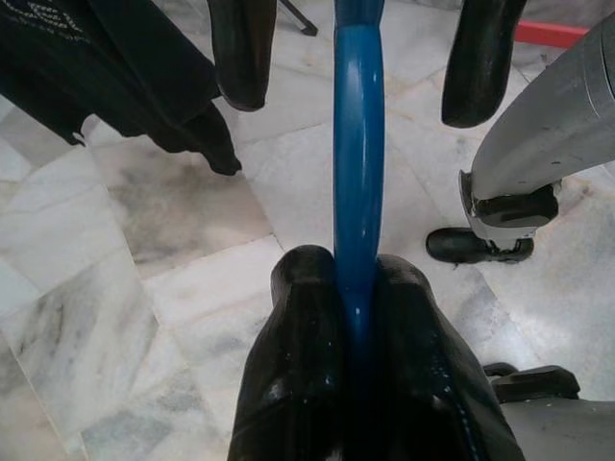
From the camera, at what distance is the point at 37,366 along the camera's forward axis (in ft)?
2.81

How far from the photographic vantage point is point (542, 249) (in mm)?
738

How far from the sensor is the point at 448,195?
2.609ft

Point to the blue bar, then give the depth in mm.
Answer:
(357, 173), 75 mm

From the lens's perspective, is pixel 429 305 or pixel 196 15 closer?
pixel 429 305

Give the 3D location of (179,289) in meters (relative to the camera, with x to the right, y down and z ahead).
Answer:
(-0.288, 0.125, 0.842)

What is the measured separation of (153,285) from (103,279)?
0.414 ft

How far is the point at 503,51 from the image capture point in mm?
99

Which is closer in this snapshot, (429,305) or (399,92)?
(429,305)

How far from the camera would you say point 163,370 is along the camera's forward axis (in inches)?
31.73

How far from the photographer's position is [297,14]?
90.7 cm

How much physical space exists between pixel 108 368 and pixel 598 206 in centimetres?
103.8

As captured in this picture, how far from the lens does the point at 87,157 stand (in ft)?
3.15

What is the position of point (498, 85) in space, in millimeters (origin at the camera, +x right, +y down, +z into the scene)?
(49, -38, 102)

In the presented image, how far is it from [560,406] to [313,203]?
2.003 feet

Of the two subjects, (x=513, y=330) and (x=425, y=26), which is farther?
(x=425, y=26)

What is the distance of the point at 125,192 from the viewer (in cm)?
92.2

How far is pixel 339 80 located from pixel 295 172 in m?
0.80
